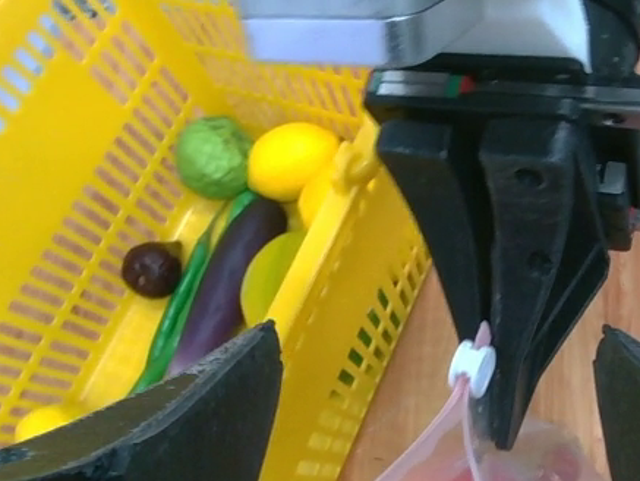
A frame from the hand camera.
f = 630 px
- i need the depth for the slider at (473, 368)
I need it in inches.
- Approximately 7.3 inches.
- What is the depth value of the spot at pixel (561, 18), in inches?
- About 5.6 inches from the camera.
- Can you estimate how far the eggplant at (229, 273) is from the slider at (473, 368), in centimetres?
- 37.8 centimetres or so.
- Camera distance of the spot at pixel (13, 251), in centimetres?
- The depth is 52.2 centimetres.
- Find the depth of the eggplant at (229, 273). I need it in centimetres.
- Depth: 54.3 centimetres.
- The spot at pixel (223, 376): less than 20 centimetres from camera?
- yes
